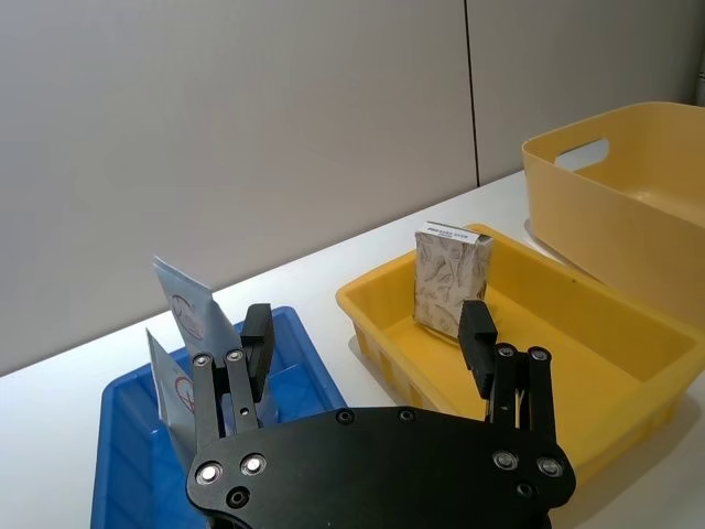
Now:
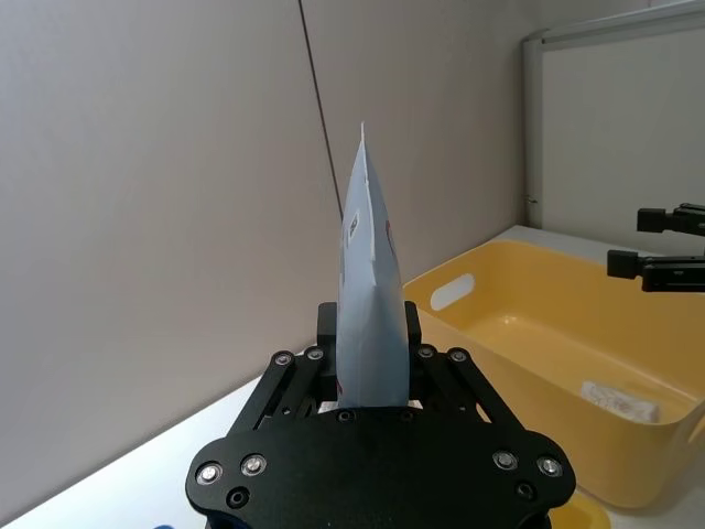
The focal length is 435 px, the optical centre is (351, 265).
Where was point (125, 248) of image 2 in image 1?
[263, 83]
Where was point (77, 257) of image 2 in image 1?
[225, 86]
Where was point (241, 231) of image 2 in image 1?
[366, 79]
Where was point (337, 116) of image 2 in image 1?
out of view
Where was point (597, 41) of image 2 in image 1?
out of view
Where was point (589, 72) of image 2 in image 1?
out of view
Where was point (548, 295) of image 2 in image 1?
[698, 165]
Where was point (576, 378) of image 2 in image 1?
out of view
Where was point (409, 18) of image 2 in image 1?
out of view
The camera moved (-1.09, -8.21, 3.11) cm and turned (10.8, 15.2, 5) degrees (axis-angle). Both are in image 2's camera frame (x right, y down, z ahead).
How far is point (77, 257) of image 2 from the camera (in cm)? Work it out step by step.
Same point in image 1: (225, 86)
Lens distortion: small
Without the rotation = (225, 86) rotated by (-10.8, -15.2, -5) degrees = (85, 178)
Disparity in y = 178 - 257 = -79 px
Pixels from centre = 178 - 265 = -87 px
Depth = (focal length * move down - pixels from centre * move ahead) / disparity = (435 * (-8.21) - (-87) * 3.11) / (-79) = (-3571.35 - (-270.57)) / (-79) = -3300.78 / (-79) = 41.8 cm
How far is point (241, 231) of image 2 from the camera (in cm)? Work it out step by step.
Same point in image 1: (366, 79)
Lens distortion: small
Without the rotation = (366, 79) rotated by (-10.8, -15.2, -5) degrees = (239, 170)
Disparity in y = 170 - 231 = -61 px
Pixels from centre = 170 - 265 = -95 px
Depth = (focal length * move down - pixels from centre * move ahead) / disparity = (435 * (-8.21) - (-95) * 3.11) / (-61) = (-3571.35 - (-295.45)) / (-61) = -3275.9 / (-61) = 53.7 cm
